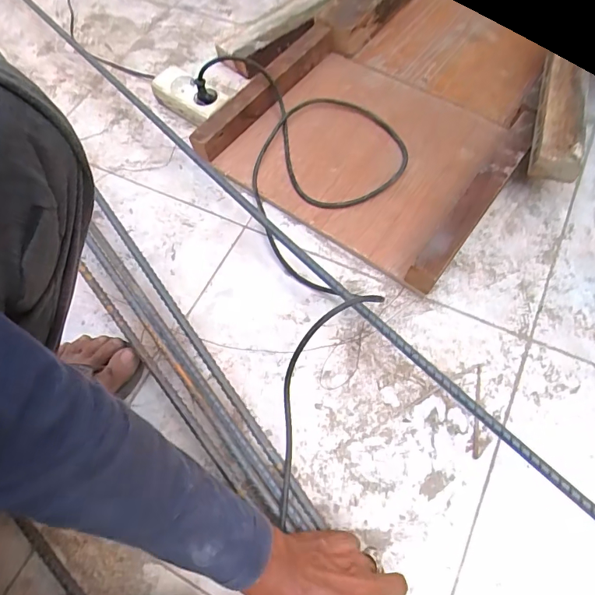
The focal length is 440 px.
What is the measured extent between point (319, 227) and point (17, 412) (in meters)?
0.452

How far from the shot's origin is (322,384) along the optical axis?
20.72 inches

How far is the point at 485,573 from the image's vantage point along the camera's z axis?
1.429ft

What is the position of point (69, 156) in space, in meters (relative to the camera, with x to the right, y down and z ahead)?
(-0.131, -0.081, 0.255)

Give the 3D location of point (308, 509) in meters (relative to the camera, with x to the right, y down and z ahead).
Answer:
(0.011, 0.206, 0.431)

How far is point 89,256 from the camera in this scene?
2.030 ft

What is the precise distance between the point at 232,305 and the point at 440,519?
0.345 metres

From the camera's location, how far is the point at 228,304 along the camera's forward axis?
586 mm

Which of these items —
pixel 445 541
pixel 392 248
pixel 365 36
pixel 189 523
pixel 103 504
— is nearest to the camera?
pixel 103 504

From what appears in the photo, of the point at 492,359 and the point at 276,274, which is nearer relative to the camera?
the point at 492,359

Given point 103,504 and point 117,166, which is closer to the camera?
point 103,504

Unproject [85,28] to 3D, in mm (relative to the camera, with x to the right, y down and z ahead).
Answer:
(-432, -548, 903)

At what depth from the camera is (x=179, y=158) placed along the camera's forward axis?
0.713 meters

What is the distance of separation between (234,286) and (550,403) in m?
0.409

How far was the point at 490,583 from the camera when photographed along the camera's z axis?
432mm

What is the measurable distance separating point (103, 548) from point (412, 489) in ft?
1.092

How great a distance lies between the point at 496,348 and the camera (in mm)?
532

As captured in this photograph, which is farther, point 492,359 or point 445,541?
point 492,359

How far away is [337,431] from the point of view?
50.4 centimetres

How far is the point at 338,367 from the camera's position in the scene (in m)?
0.534

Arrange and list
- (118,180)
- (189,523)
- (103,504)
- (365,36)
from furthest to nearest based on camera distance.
(365,36)
(118,180)
(189,523)
(103,504)

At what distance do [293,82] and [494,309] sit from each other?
0.495 meters

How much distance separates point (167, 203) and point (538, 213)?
21.03 inches
